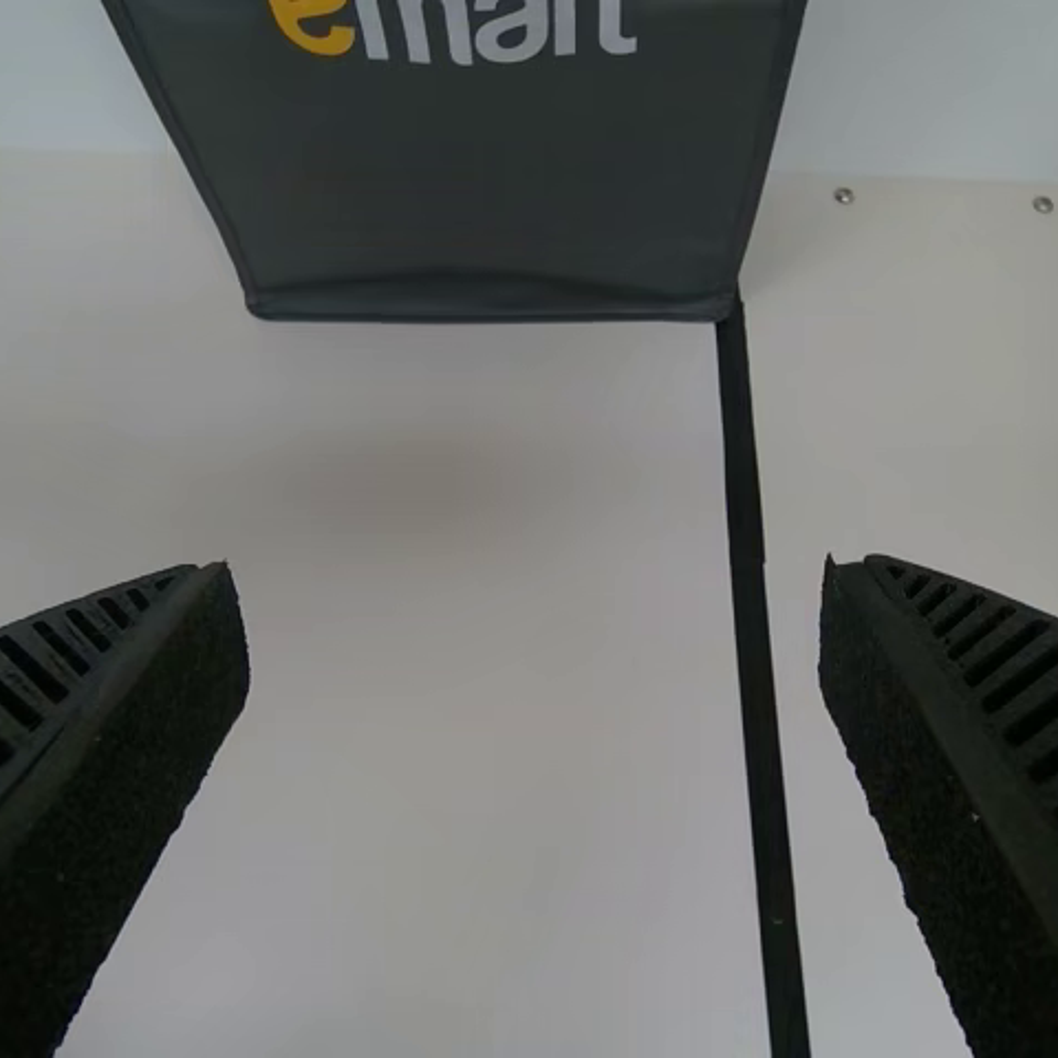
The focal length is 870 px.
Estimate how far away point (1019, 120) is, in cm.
56.3
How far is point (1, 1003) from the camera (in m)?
0.066
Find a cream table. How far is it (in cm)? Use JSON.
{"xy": [441, 662], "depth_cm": 44.1}
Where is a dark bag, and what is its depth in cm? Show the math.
Position in the image: (483, 199)
Edge pixels: (184, 162), (768, 162)
Span in the image = 768 − 184 = 584 px
Real span ≈ 29.0 cm
Distance from the camera = focal length × real span ÷ span in the image = 870 × 29.0 ÷ 584 = 43.2 cm
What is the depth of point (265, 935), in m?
0.384
